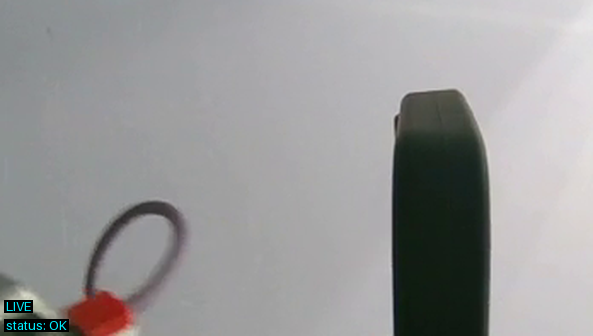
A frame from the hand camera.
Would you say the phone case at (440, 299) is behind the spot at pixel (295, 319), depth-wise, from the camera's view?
no

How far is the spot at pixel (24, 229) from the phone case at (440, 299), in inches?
29 in

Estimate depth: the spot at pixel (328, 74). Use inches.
33 in

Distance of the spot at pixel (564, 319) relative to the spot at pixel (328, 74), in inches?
16 in

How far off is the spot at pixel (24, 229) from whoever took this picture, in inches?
30 in

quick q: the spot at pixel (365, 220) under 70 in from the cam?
yes

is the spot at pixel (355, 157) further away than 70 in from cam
no

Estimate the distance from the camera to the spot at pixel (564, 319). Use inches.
33 in

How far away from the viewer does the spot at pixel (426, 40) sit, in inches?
34 in

